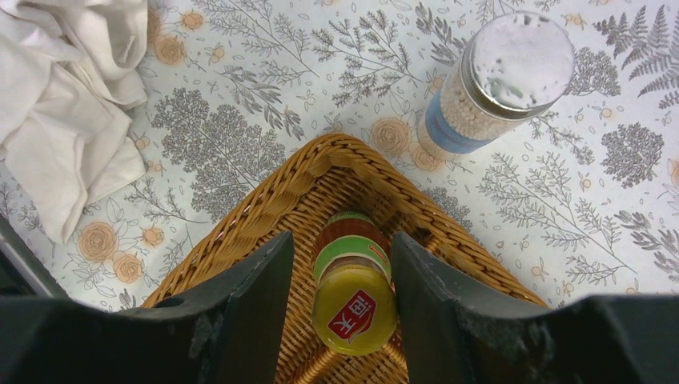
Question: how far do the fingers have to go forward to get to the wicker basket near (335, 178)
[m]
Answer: Approx. 0.136 m

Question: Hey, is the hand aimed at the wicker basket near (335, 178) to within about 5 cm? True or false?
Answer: False

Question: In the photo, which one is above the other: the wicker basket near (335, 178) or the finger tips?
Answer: The wicker basket near (335, 178)

